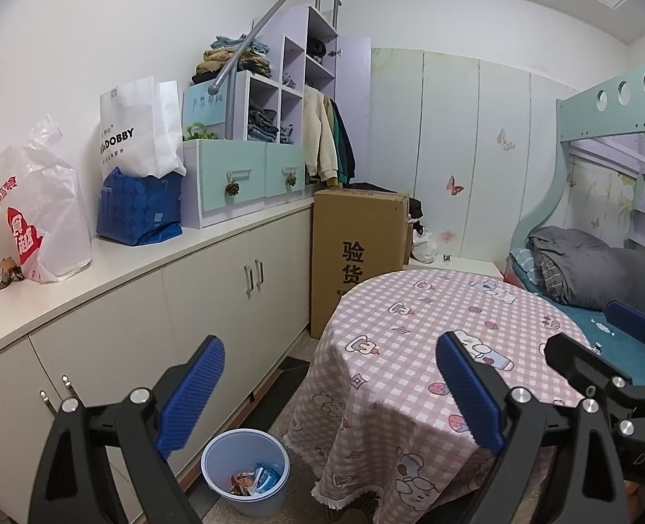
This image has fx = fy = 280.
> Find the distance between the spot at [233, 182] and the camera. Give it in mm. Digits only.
918
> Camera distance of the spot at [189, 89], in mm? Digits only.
985
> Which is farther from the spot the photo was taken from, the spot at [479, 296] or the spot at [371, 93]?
spot at [371, 93]
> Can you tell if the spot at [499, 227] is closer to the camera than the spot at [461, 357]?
No
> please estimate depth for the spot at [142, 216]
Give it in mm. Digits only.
677
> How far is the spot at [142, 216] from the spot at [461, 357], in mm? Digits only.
831
